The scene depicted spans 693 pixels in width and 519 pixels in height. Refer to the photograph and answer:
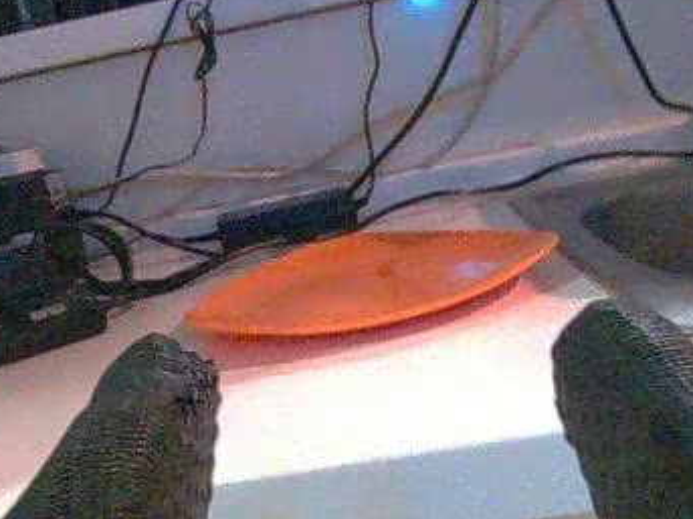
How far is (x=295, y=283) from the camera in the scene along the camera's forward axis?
1.898ft

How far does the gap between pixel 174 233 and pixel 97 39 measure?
197mm

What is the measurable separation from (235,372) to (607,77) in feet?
1.719

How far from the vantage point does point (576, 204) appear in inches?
26.55

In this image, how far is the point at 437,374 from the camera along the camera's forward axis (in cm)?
37.1

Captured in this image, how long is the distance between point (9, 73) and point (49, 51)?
4.8 cm

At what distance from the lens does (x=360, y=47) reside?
0.774 m

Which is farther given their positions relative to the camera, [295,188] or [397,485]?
[295,188]

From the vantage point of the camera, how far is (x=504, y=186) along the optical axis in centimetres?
79.6

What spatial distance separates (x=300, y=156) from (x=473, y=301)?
37.6 centimetres

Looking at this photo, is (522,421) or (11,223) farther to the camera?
(11,223)

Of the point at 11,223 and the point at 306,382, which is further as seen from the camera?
the point at 11,223

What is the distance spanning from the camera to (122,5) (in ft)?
2.754

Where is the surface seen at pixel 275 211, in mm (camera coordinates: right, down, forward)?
(-66, -44, 767)

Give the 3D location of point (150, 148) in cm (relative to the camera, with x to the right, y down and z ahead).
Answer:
(-19.4, -10.9, 81.1)

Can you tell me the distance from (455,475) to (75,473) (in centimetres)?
23.7

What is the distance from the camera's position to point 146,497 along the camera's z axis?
2.82 inches

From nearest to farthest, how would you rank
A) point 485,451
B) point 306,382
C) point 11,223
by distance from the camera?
point 485,451 → point 306,382 → point 11,223

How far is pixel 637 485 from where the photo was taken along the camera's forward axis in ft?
0.266

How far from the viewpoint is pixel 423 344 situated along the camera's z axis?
41.4 centimetres

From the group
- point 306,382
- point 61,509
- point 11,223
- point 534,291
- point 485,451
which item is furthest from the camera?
point 11,223

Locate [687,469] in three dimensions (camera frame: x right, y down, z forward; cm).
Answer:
(3.0, 1.9, 7.1)
